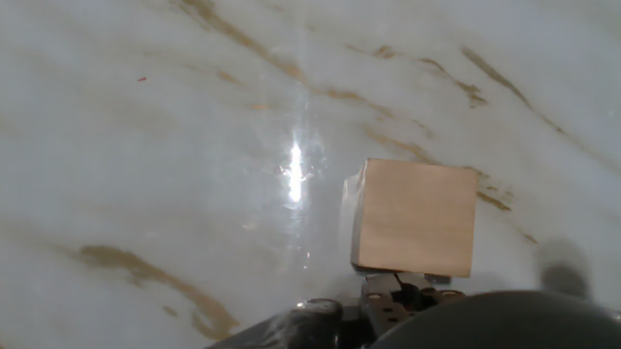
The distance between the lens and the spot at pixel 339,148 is 0.260 m.
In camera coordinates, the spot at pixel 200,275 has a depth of 0.252 m.
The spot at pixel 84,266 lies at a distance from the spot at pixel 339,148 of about 0.151 m.
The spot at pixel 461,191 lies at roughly 0.210 m from the camera.
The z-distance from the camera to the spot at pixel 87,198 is 0.257 m.
